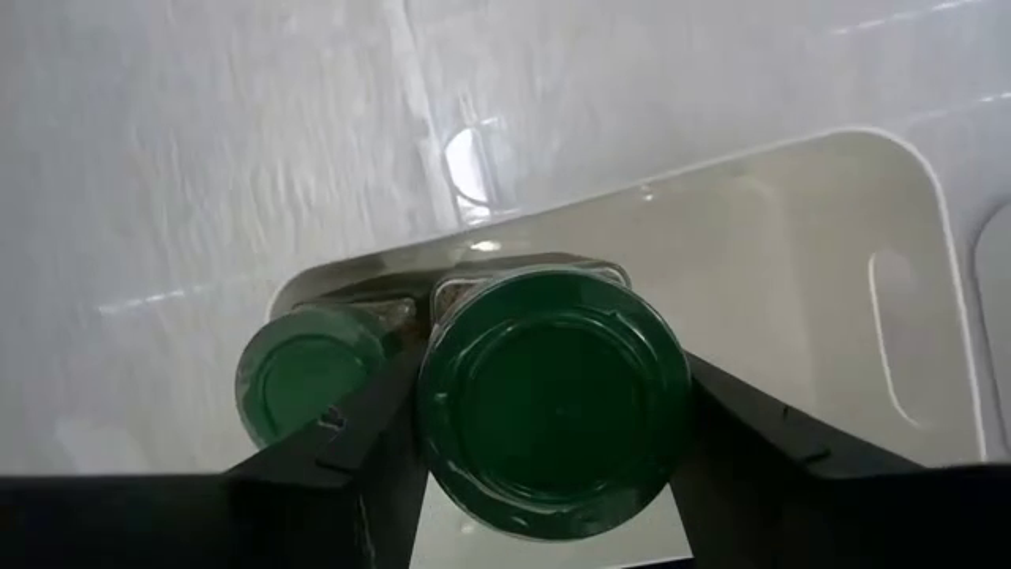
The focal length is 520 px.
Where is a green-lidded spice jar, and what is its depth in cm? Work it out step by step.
Position in the image: (552, 394)
Opposite edges: (554, 264), (554, 539)
Size in pixels = 539 − 264 = 275 px
Actual size ≈ 4.4 cm
Distance from the camera = focal length × actual size / size in pixels = 520 × 4.4 / 275 = 8.3 cm
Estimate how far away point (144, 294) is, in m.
0.25
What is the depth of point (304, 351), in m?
0.12
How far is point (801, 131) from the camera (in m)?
0.21
